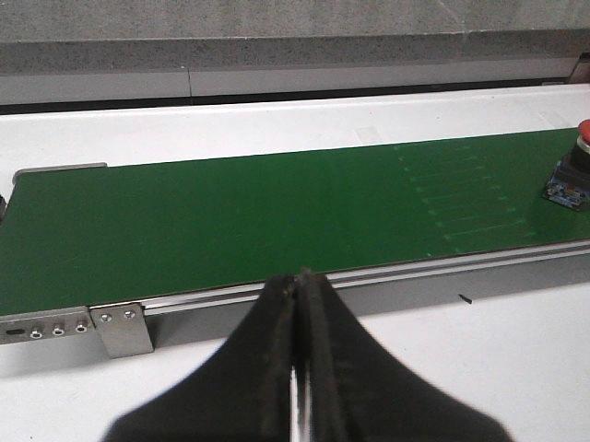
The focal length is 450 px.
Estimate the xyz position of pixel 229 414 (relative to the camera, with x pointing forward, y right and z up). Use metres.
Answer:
(0.061, -0.009, -0.029)

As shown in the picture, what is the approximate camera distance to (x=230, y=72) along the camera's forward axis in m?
0.596

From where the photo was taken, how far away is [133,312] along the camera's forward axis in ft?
1.055

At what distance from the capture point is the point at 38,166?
0.510m

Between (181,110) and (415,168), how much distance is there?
328 millimetres

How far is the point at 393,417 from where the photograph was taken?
62mm

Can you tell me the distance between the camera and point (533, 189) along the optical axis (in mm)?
424

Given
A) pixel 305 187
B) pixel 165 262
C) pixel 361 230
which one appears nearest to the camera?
pixel 165 262

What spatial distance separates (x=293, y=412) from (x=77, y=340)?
0.237 metres

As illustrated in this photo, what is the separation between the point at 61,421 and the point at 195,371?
319 millimetres

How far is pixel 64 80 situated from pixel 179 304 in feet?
1.253

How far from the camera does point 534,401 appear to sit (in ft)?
1.155

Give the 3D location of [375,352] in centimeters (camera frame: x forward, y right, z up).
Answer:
(8.0, 1.4, -2.7)

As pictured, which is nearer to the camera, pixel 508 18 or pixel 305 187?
pixel 305 187

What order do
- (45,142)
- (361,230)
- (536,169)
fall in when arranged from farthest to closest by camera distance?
(45,142) → (536,169) → (361,230)

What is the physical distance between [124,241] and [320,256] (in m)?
0.153

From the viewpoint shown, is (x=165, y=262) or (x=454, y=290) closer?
(x=165, y=262)

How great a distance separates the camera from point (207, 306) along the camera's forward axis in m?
0.338

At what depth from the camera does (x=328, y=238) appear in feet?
1.212

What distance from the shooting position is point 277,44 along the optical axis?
1.886ft

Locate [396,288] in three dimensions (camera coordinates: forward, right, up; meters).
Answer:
(0.422, 0.094, -0.082)

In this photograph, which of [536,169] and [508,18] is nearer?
[536,169]

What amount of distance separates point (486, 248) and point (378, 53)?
339 millimetres
